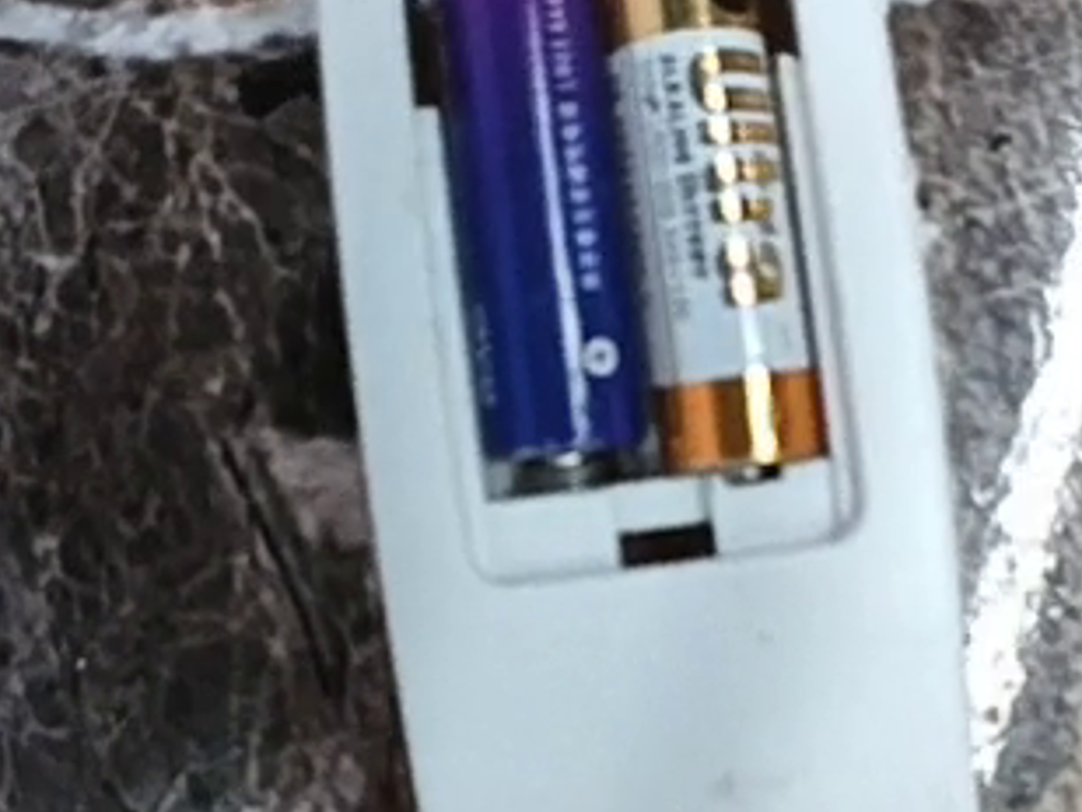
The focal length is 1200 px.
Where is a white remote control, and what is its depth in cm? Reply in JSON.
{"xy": [663, 708], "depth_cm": 7.3}
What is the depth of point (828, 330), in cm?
7.4
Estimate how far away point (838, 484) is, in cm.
7.3
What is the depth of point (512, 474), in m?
0.075
